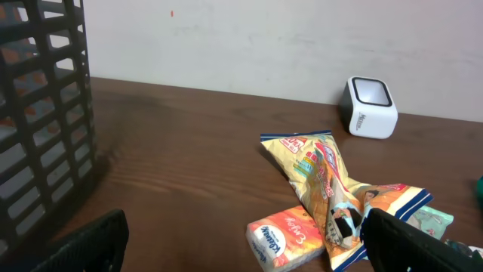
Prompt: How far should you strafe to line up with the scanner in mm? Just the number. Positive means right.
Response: +241

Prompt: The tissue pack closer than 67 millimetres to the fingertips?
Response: No.

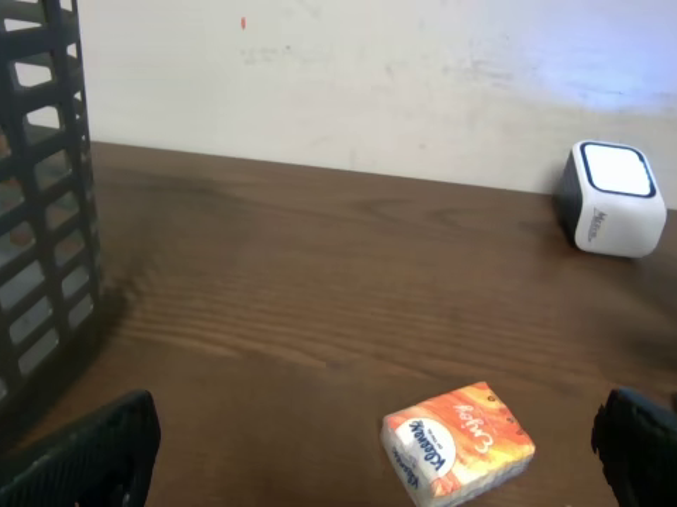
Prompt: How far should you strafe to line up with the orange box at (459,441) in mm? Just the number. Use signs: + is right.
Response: +46

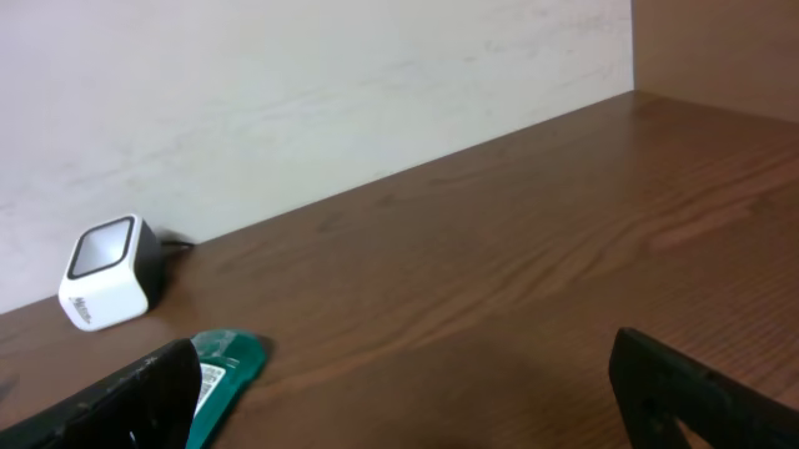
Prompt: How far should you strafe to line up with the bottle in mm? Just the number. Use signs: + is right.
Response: -137

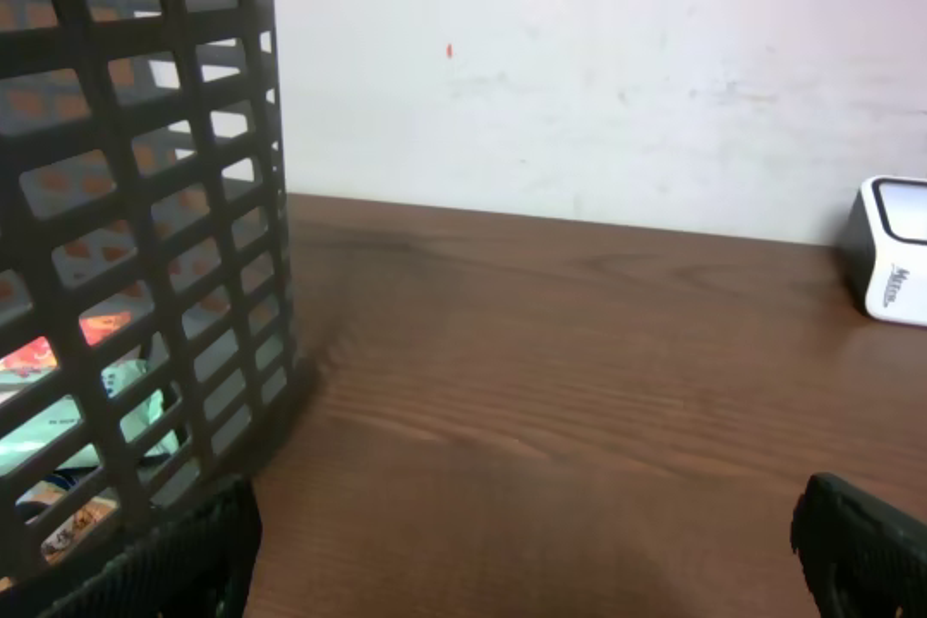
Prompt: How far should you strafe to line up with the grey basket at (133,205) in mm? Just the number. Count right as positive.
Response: -124

